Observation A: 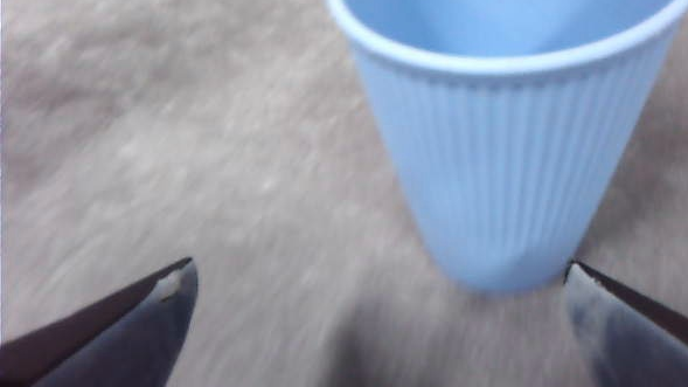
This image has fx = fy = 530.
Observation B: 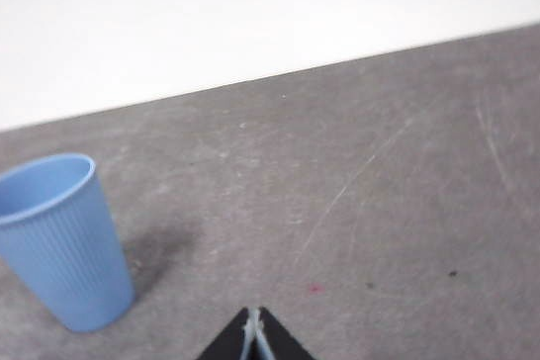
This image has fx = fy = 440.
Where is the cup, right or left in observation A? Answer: Right.
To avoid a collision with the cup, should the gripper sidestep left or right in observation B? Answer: Right.
